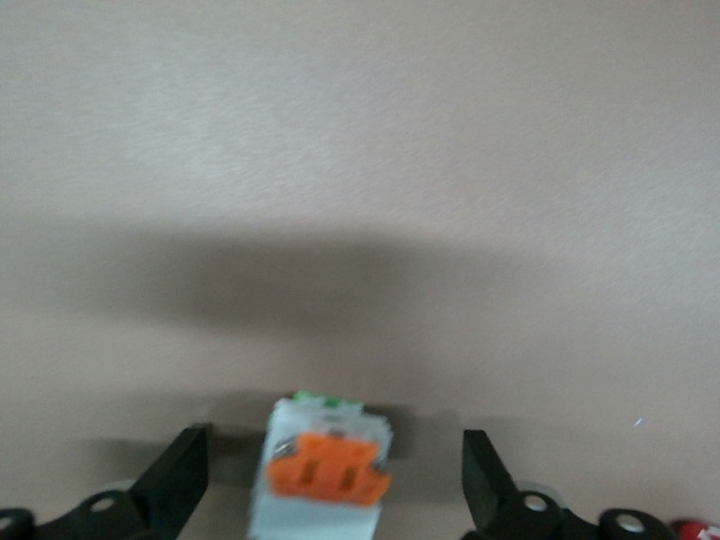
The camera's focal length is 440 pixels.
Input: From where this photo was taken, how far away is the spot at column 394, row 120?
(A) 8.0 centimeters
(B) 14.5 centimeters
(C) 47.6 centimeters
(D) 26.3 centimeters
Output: B
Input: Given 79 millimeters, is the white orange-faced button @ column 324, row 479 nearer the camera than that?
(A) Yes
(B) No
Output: B
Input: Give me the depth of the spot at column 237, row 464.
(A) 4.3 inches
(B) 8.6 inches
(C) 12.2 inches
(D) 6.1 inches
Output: D
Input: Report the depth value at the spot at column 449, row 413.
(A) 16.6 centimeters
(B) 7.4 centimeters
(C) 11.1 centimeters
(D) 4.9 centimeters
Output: A
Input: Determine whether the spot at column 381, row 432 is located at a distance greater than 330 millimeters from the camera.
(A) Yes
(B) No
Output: B
